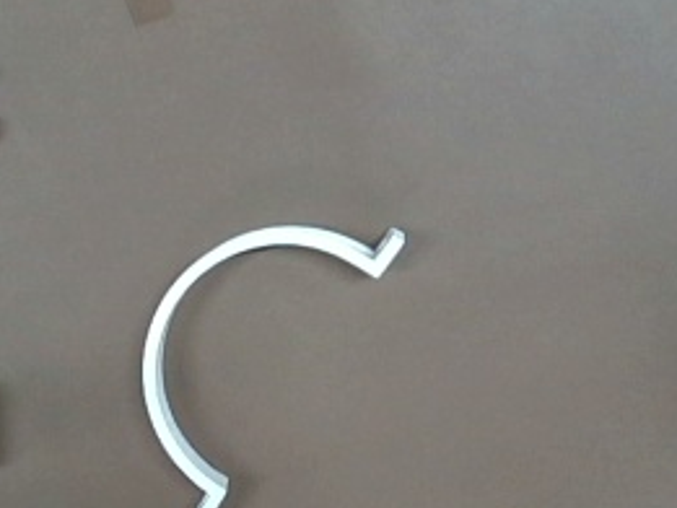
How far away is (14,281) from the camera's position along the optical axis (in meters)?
0.564

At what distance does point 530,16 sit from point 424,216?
4.85 inches

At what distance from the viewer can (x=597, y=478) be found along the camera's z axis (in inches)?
23.04

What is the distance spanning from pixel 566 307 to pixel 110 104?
28.0 cm

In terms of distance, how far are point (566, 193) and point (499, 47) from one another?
89mm

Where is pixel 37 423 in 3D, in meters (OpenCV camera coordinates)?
(-0.174, 0.098, 0.573)

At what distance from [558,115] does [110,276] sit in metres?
0.266

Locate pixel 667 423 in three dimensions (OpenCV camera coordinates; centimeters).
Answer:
(18.9, 9.8, 58.3)

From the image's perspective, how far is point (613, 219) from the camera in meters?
0.570

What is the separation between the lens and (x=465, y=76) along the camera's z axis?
0.559m

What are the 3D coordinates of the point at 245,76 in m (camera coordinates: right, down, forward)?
(-0.052, -0.098, 0.555)

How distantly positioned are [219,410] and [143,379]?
47 millimetres

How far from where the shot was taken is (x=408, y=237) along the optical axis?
56.8cm

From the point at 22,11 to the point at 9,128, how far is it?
64 mm

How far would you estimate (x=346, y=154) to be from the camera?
22.11 inches

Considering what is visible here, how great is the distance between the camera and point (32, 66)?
0.551 meters

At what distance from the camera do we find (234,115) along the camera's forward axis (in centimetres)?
55.8

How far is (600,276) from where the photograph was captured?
573 mm
